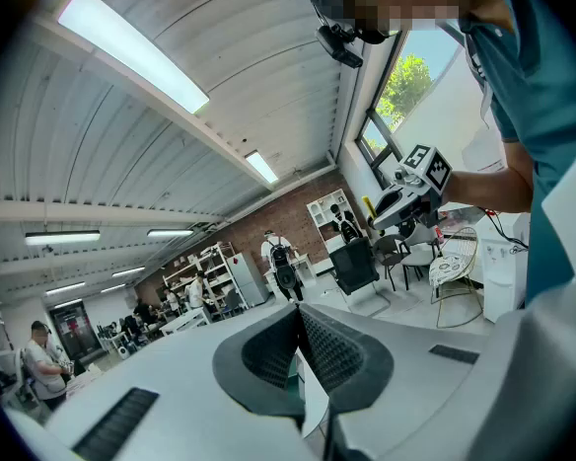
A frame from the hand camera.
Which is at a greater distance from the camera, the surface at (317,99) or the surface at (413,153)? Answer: The surface at (317,99), it's more distant.
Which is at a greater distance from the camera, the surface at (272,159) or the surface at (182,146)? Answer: The surface at (272,159), it's more distant.
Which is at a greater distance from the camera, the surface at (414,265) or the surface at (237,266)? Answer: The surface at (237,266), it's more distant.
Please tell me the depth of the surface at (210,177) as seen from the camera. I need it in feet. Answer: Looks like 8.9 feet.
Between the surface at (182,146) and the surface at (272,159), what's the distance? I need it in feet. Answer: Straight line: 6.3 feet.
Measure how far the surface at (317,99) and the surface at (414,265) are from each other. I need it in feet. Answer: They're about 9.1 feet apart.
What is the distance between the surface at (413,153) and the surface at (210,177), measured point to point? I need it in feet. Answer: About 10.4 feet.
